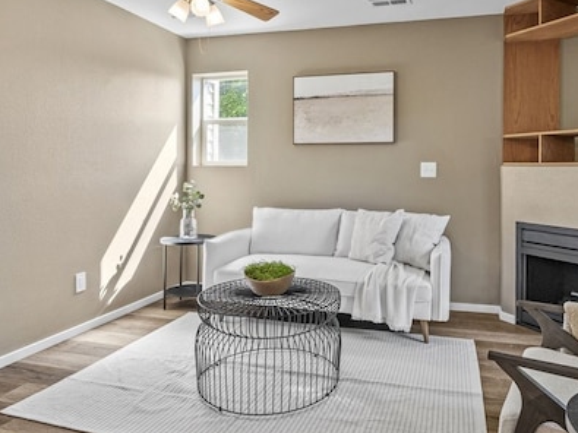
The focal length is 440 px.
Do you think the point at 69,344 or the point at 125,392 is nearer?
the point at 125,392

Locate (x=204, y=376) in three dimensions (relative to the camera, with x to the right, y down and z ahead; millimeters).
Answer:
(-466, 904, 2682)

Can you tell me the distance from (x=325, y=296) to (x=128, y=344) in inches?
60.5

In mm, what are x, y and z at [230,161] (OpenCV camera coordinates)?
(-570, -564, 4528)

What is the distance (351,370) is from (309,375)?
0.87ft

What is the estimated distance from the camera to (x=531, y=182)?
3160 millimetres

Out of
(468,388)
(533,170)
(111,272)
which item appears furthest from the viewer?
(111,272)

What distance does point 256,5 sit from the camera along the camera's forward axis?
2.65 meters

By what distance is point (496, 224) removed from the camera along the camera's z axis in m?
3.60

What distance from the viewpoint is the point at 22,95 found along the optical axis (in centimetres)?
296

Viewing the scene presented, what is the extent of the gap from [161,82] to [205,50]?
0.60m

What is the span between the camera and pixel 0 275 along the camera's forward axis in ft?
9.68

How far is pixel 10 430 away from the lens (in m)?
2.28

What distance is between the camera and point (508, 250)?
344 cm

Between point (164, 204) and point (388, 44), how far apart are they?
255cm

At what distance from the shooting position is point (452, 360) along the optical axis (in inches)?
110

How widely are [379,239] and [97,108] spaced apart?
7.83 ft

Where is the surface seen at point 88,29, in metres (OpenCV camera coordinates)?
(-1.47, -1.39, 3.37)

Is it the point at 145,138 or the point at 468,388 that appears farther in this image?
the point at 145,138

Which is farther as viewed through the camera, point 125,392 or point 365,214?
point 365,214

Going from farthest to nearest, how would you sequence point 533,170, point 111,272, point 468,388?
point 111,272 → point 533,170 → point 468,388

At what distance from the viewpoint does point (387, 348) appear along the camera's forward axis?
3020mm

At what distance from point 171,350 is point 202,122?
2366 mm
